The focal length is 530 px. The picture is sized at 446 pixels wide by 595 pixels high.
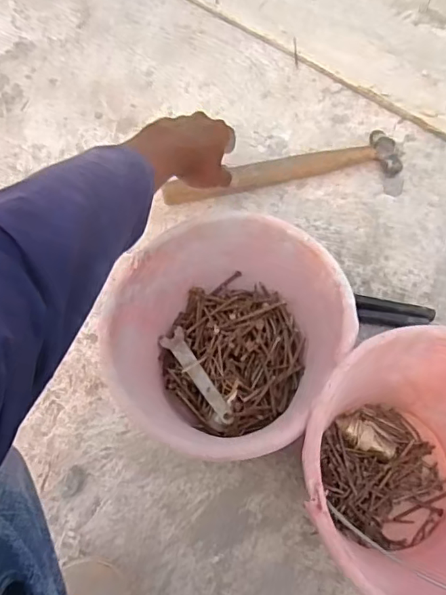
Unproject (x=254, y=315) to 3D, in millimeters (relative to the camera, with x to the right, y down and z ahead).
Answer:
(36, 21, 609)

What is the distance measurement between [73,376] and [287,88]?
527 millimetres

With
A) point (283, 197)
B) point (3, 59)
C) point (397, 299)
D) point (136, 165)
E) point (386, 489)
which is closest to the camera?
point (136, 165)

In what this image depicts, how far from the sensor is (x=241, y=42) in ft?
2.82

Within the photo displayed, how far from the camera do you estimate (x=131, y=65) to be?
2.760 ft

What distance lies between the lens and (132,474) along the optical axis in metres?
0.60

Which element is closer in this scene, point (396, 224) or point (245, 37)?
point (396, 224)

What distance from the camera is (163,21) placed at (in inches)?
34.53

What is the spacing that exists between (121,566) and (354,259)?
1.543 ft

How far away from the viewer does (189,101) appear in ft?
2.68

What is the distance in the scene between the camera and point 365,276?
2.289 feet

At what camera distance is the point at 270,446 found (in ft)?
1.53

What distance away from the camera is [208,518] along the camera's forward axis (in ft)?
1.90

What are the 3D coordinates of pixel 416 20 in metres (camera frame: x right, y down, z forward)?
(0.300, -0.425, 0.844)

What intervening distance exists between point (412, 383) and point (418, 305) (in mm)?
131

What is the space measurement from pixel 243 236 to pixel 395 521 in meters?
0.36

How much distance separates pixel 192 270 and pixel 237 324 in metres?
0.08

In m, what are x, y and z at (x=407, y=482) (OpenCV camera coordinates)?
(0.208, 0.208, 0.578)

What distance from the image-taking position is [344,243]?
0.71m

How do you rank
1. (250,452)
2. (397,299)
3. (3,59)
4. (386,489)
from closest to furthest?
(250,452), (386,489), (397,299), (3,59)

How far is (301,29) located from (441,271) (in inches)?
17.52

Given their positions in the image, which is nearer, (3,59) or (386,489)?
(386,489)

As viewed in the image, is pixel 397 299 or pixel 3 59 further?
pixel 3 59
